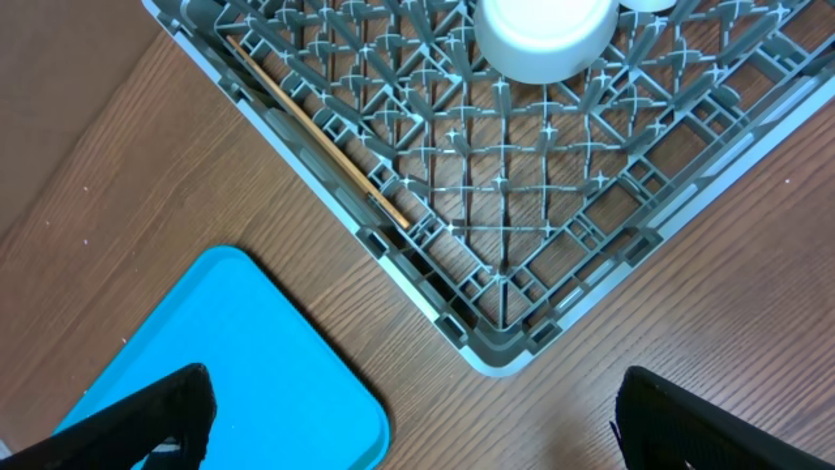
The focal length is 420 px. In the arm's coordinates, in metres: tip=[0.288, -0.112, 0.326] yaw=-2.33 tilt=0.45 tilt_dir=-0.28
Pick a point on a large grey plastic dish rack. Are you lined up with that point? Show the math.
Large grey plastic dish rack: pixel (630, 141)
Going straight down, the gripper lands at: (488, 260)
Error right in the picture ≈ 0.122 m
Error up in the picture ≈ 0.109 m
Picture right, in the arm's axes = (cos(yaw), sin(yaw)) = (cos(-2.33), sin(-2.33)) = (-0.688, -0.725)
Picture up, in the arm's axes = (-sin(yaw), cos(yaw)) = (0.725, -0.688)
Move = error right * picture right + error up * picture up = 0.122 * (-0.688, -0.725) + 0.109 * (0.725, -0.688) = (-0.005, -0.163) m
Goal = tip + move = (0.288, -0.112) + (-0.005, -0.163) = (0.283, -0.275) m
Length of the move = sqrt((-0.005)^2 + (-0.163)^2) = 0.163 m
Lined up (within 0.02 m)? 0.163 >= 0.02, so no
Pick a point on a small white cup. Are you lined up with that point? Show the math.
Small white cup: pixel (543, 38)
Going straight down, the gripper lands at: (488, 260)
Error right in the picture ≈ 0.042 m
Error up in the picture ≈ 0.175 m
Picture right, in the arm's axes = (cos(yaw), sin(yaw)) = (cos(-2.33), sin(-2.33)) = (-0.688, -0.725)
Picture up, in the arm's axes = (-sin(yaw), cos(yaw)) = (0.725, -0.688)
Move = error right * picture right + error up * picture up = 0.042 * (-0.688, -0.725) + 0.175 * (0.725, -0.688) = (0.098, -0.151) m
Goal = tip + move = (0.288, -0.112) + (0.098, -0.151) = (0.386, -0.263) m
Length of the move = sqrt(0.098^2 + (-0.151)^2) = 0.180 m
Lined up (within 0.02 m)? 0.180 >= 0.02, so no
